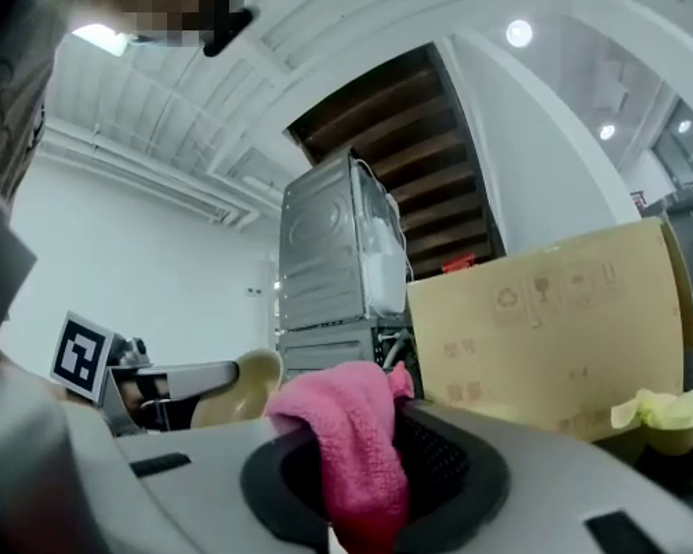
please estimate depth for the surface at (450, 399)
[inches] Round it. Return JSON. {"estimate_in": 11}
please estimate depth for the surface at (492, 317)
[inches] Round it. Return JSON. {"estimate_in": 11}
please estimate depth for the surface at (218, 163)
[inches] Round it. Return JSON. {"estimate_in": 62}
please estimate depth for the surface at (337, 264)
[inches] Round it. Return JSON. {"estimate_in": 32}
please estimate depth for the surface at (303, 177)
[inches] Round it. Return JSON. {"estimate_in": 43}
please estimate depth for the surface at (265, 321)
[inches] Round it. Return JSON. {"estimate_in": 98}
